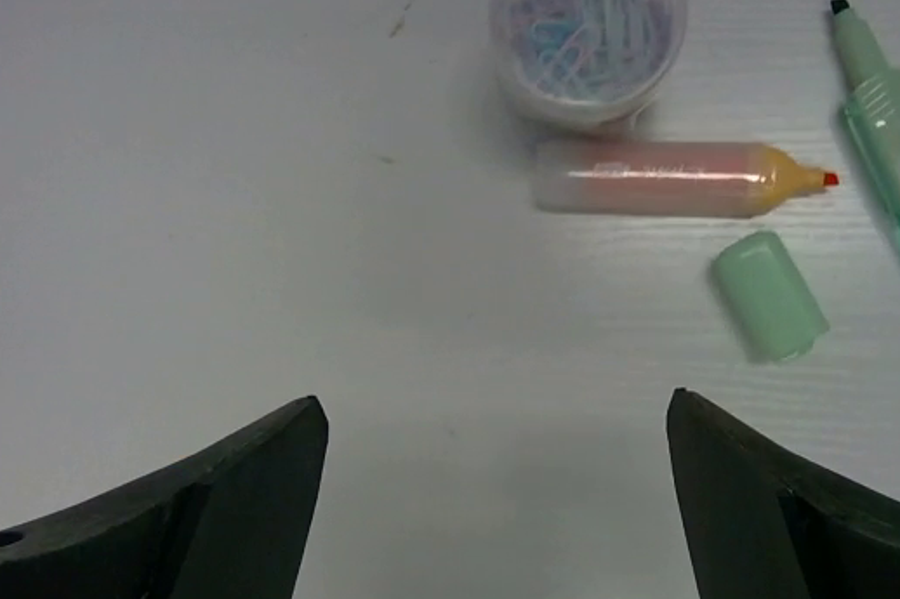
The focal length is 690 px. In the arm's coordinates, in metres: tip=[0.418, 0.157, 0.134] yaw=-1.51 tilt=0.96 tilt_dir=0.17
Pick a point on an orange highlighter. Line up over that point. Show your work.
Orange highlighter: at (582, 176)
Going straight down, the gripper lands at: (549, 395)
Error right in the image ≈ 0.015 m
Error up in the image ≈ 0.079 m
Image right, in the arm's axes = (cos(yaw), sin(yaw)) = (cos(-1.51), sin(-1.51)) = (0.061, -0.998)
Image up, in the arm's axes = (-sin(yaw), cos(yaw)) = (0.998, 0.061)
Move = error right × image right + error up × image up = 0.015 × (0.061, -0.998) + 0.079 × (0.998, 0.061) = (0.080, -0.010) m
Goal = tip + move = (0.418, 0.157) + (0.080, -0.010) = (0.498, 0.147) m
Distance to move = √(0.080² + (-0.010)²) = 0.081 m
Lined up already (within 0.02 m)? 0.081 ≥ 0.02, so no
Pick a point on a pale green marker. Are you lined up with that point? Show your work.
Pale green marker: at (895, 129)
Going straight down, the gripper lands at: (549, 395)
Error right in the image ≈ 0.119 m
Error up in the image ≈ 0.088 m
Image right, in the arm's axes = (cos(yaw), sin(yaw)) = (cos(-1.51), sin(-1.51)) = (0.061, -0.998)
Image up, in the arm's axes = (-sin(yaw), cos(yaw)) = (0.998, 0.061)
Move = error right × image right + error up × image up = 0.119 × (0.061, -0.998) + 0.088 × (0.998, 0.061) = (0.095, -0.113) m
Goal = tip + move = (0.418, 0.157) + (0.095, -0.113) = (0.513, 0.044) m
Distance to move = √(0.095² + (-0.113)²) = 0.148 m
Lined up (within 0.02 m)? 0.148 ≥ 0.02, so no
